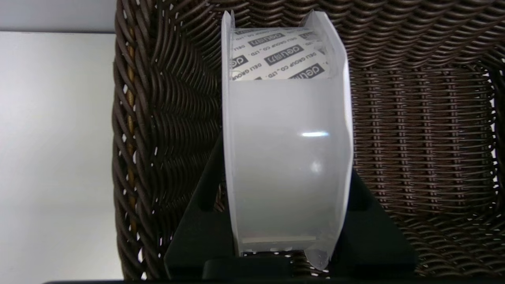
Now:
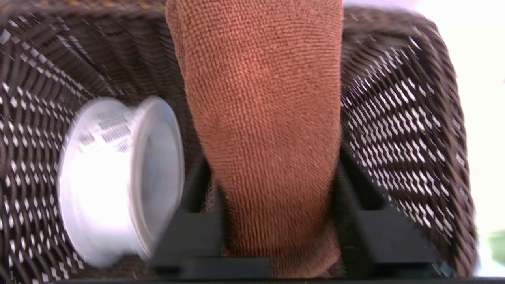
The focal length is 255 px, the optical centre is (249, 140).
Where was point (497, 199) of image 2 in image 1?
out of view
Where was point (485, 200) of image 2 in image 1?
out of view
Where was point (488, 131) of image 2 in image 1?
out of view
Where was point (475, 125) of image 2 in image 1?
out of view
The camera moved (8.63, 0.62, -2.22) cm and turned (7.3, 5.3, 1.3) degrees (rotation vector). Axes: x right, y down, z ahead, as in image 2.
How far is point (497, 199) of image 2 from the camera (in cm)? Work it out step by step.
Same point in image 1: out of view, so can't triangulate
Depth by eye ≈ 27.1 cm
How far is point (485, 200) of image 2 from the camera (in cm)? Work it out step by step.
Same point in image 1: out of view, so can't triangulate
Depth by eye ≈ 26.9 cm
